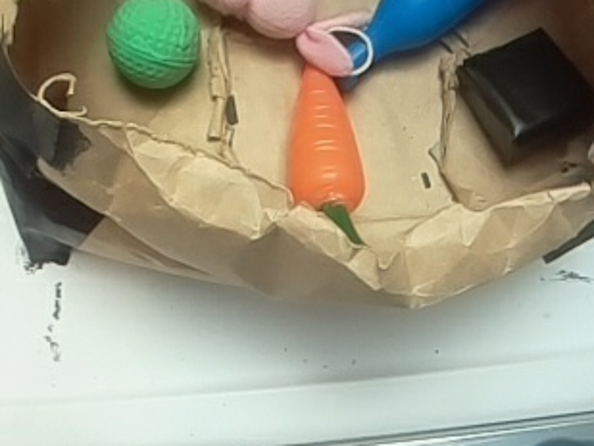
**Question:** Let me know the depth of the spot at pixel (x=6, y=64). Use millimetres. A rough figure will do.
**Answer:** 177 millimetres

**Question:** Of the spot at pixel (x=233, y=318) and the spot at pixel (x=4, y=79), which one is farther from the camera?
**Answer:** the spot at pixel (x=233, y=318)

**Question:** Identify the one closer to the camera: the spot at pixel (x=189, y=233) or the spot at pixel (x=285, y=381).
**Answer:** the spot at pixel (x=189, y=233)

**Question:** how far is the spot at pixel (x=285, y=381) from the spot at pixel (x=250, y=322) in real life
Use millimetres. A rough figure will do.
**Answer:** 31 millimetres

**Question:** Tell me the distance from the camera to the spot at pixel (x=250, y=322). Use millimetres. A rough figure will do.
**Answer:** 290 millimetres

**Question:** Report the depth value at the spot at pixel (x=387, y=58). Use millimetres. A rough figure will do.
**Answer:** 317 millimetres

